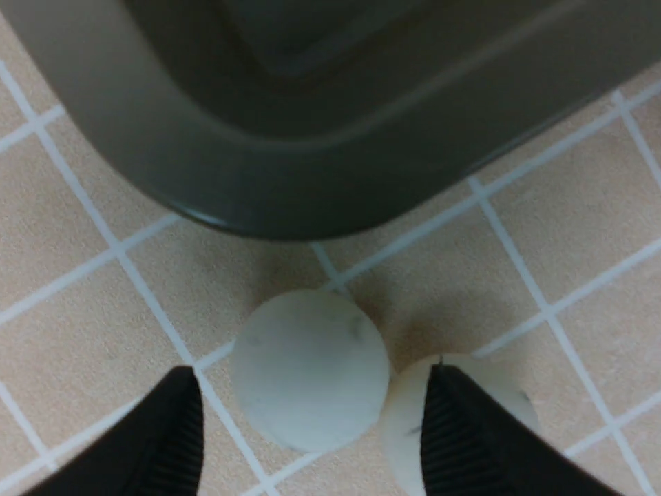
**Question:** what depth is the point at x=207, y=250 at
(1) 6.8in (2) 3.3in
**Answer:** 1

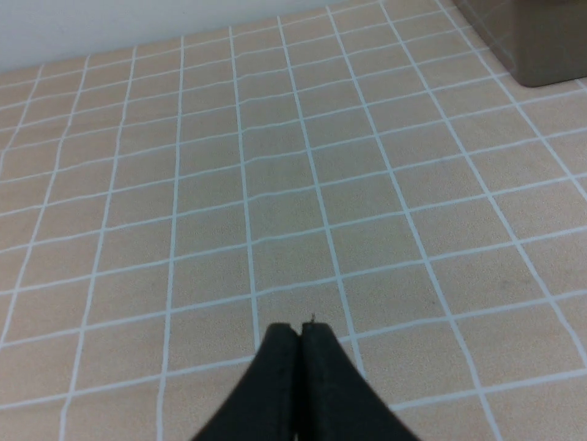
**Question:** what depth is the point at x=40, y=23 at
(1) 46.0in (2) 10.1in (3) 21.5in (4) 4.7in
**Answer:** 3

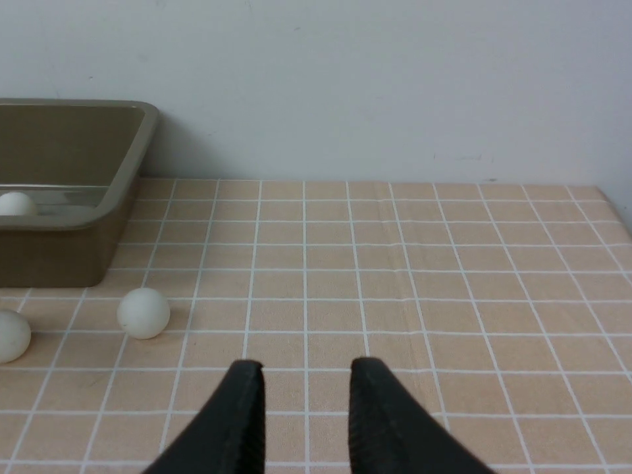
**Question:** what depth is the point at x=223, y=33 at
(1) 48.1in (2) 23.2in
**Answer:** 2

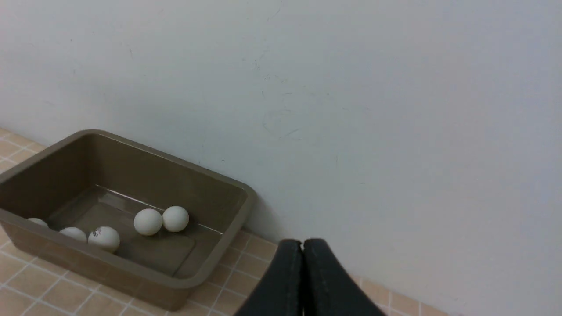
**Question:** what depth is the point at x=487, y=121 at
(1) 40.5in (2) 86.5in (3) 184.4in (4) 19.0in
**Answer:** 4

